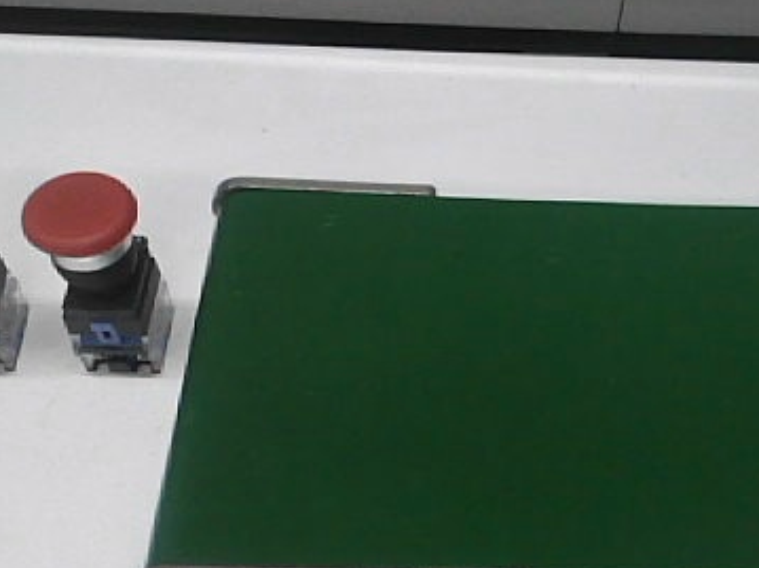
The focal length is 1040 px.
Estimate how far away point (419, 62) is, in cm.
52.3
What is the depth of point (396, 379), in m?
0.34
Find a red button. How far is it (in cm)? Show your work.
Pixel: (79, 214)
Opposite edges: (24, 214), (136, 214)
Span in the image = 136 - 24 = 112 px
Physical span ≈ 3.7 cm
Depth = focal length · physical span / span in the image = 1040 · 3.7 / 112 = 34.4 cm
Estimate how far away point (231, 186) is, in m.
0.38
